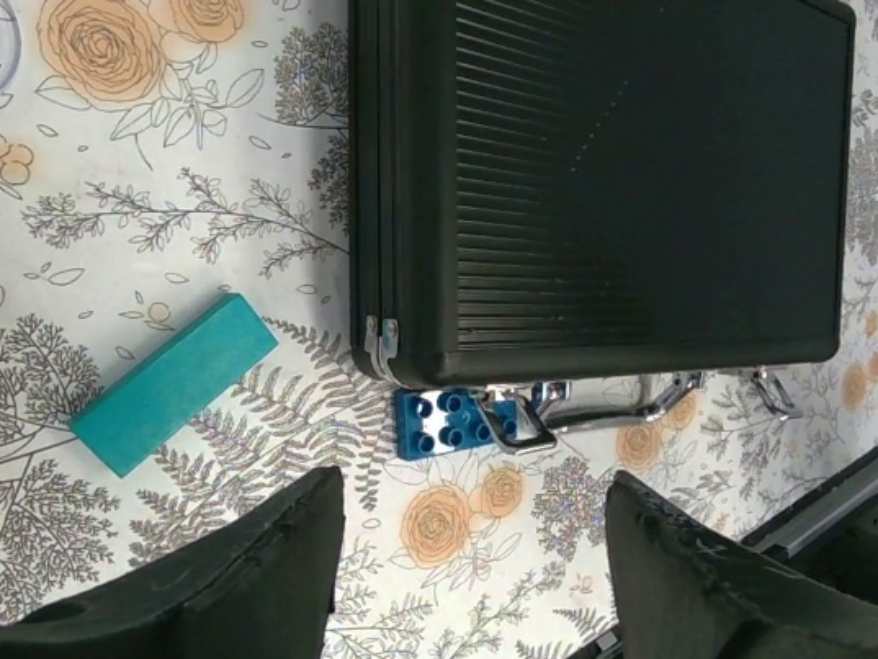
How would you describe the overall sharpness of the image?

Reasonably sharp, slightly grainy

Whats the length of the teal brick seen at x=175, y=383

0.074 m

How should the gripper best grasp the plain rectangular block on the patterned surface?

It should close its fingers across the block's two long sides, near the middle.

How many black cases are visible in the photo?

There is one black case.

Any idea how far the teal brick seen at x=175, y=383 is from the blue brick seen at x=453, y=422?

0.125 m

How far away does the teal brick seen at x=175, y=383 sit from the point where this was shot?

0.253 m

